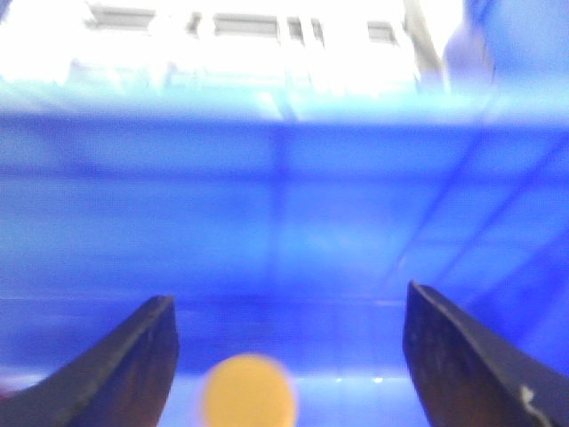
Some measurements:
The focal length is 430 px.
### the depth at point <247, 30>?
About 50.5 cm.

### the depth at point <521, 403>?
About 6.5 cm.

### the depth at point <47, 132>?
About 13.4 cm.

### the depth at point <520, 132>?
About 14.0 cm.

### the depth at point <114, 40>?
About 46.8 cm.

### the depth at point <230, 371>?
About 17.7 cm.

